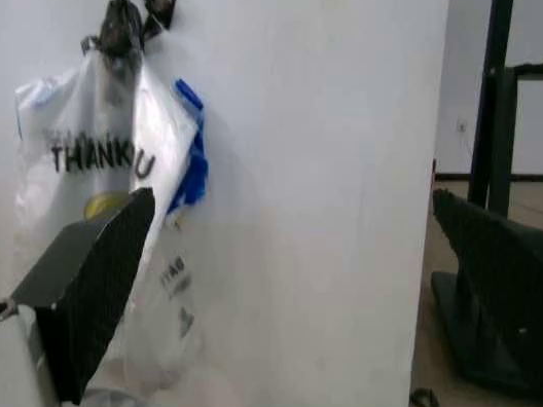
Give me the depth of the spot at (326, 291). 60.2 cm
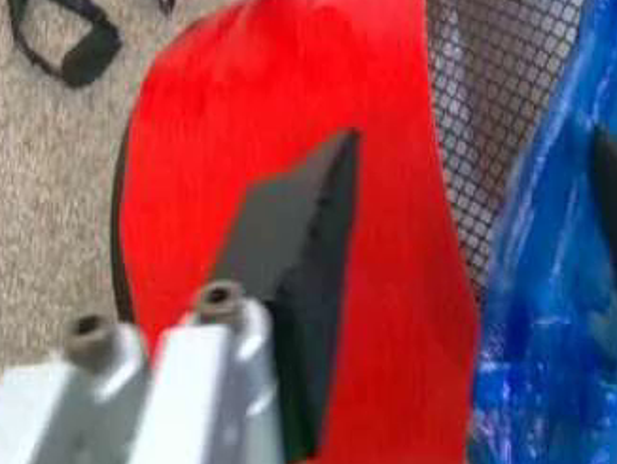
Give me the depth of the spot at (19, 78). 36.7 cm
